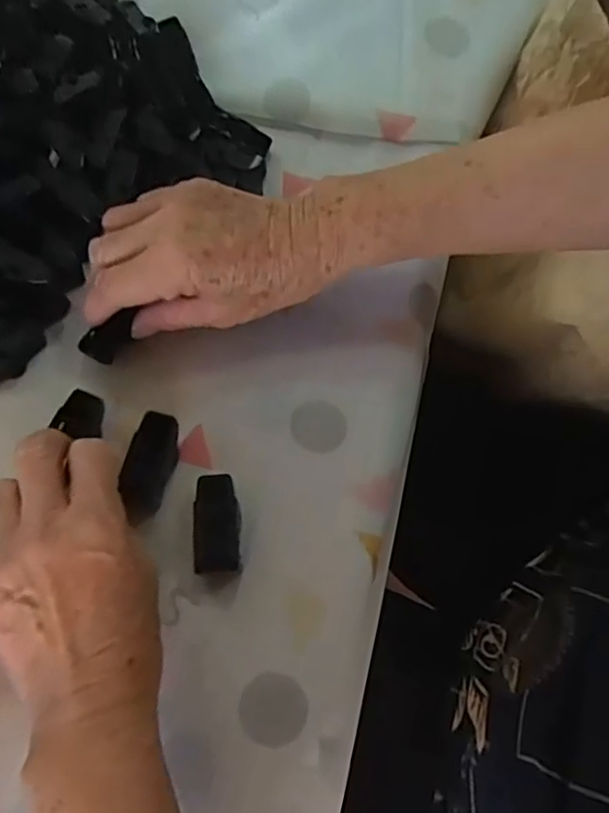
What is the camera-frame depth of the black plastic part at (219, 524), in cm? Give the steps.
Edge pixels: (216, 474), (216, 574)
Actual size across the line of sight ≈ 5.2 cm
Size in the image = 574 − 474 = 100 px
Focal length ≈ 630 px
Depth = focal length × actual size ÷ size in the image = 630 × 5.2 ÷ 100 = 32.8 cm
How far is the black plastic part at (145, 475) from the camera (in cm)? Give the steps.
Edge pixels: (172, 416), (129, 521)
Actual size across the line of sight ≈ 6.2 cm
Size in the image = √((172 − 129)² + (521 − 416)²) = 113 px
Depth = focal length × actual size ÷ size in the image = 630 × 6.2 ÷ 113 = 34.6 cm
